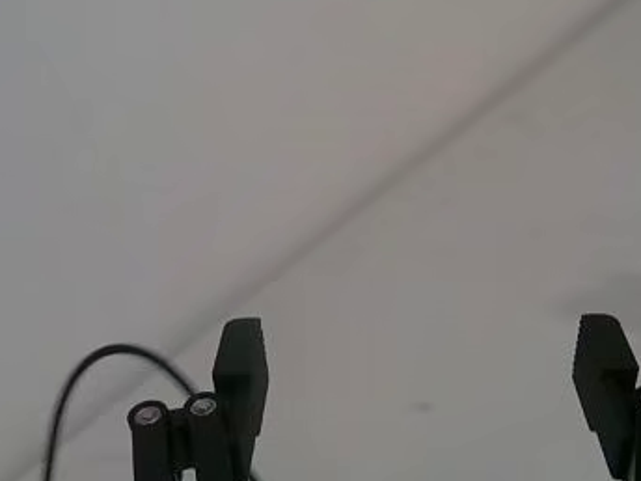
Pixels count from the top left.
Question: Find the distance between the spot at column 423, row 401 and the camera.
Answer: about 37.2 cm

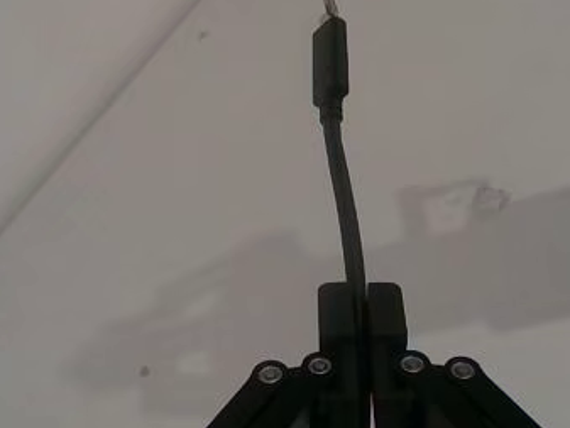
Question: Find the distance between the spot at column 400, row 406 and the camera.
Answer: about 14.3 cm

